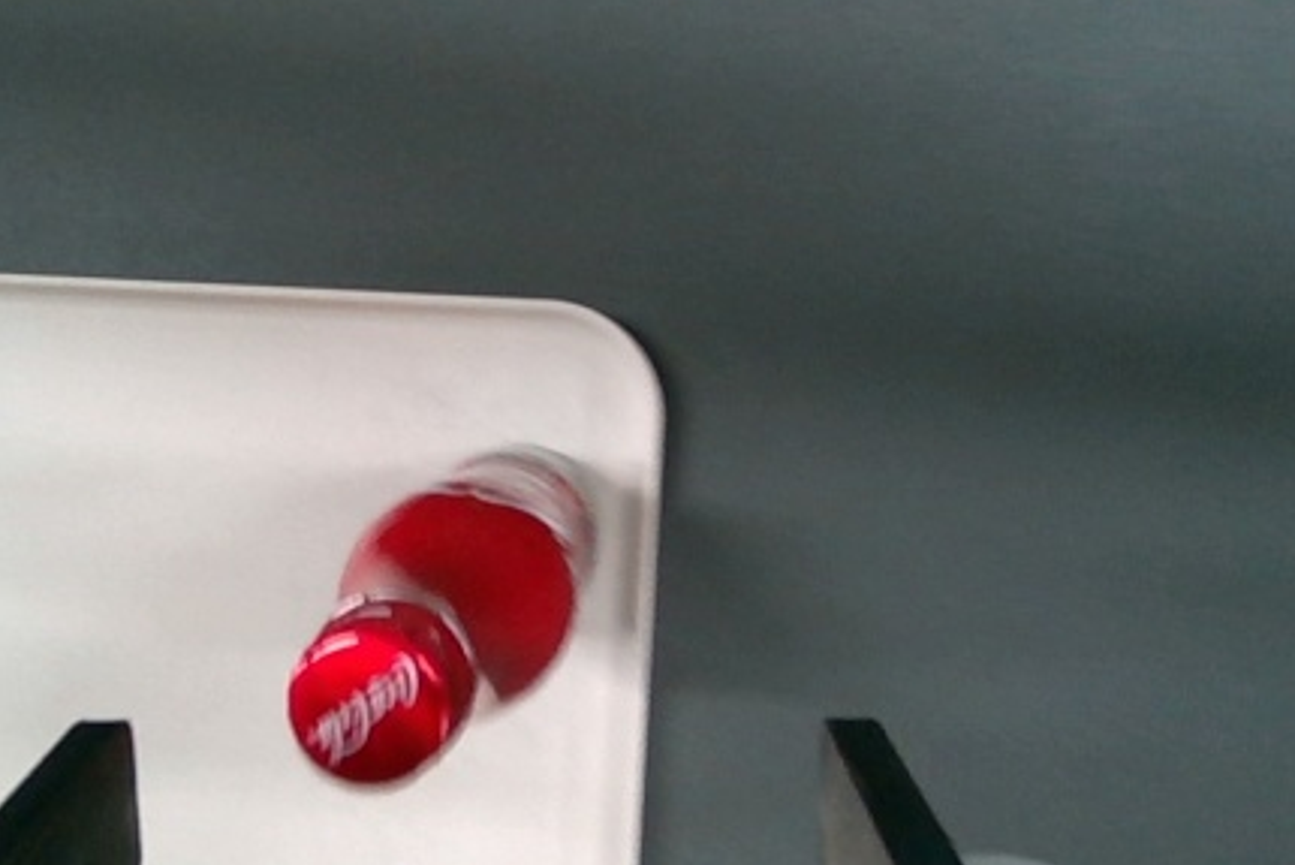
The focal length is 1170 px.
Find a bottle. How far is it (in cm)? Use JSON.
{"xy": [459, 583], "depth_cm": 25.2}
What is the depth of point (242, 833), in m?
0.371
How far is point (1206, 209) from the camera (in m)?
0.351
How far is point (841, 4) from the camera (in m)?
0.359
